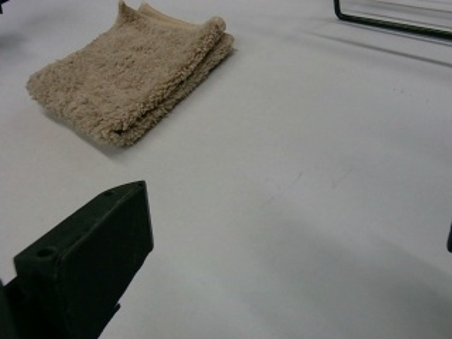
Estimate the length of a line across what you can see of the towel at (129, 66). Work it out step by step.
True span ≈ 13.0 cm
Edge pixels: (66, 124), (181, 20)
Apparent span = √((181 − 66)² + (124 − 20)²) = 155 px
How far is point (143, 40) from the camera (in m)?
0.259
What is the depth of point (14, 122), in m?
0.259
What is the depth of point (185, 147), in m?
0.192
